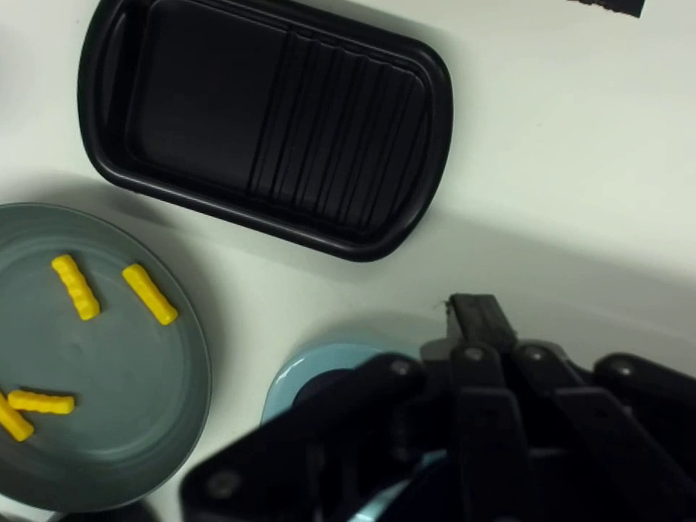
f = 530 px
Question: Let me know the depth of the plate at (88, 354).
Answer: 44.6 cm

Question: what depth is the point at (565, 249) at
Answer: 38.5 cm

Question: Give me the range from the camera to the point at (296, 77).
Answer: 38.3 cm

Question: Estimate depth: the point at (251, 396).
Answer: 44.0 cm

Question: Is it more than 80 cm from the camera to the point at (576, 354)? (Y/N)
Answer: N

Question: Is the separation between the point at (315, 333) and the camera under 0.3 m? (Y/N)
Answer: N

